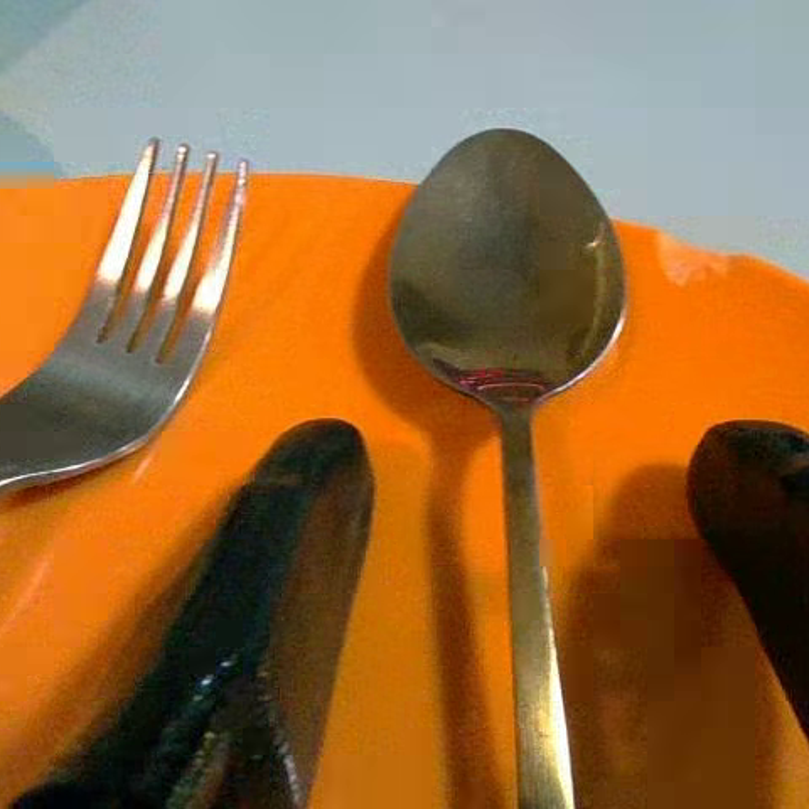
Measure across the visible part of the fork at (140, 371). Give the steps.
Real size: about 2.4 cm
Endpoints: (70, 327), (181, 397)
Size in pixels = sqrt((181 - 70)^2 + (397 - 327)^2) = 131 px
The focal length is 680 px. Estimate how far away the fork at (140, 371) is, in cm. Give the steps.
Depth = focal length * real size / size in pixels = 680 * 2.4 / 131 = 12.5 cm
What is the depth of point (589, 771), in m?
0.085
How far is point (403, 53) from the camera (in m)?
0.181
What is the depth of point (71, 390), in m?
0.112
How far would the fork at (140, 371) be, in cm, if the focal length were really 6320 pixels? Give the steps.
Depth = focal length * real size / size in pixels = 6320 * 2.4 / 131 = 115.8 cm
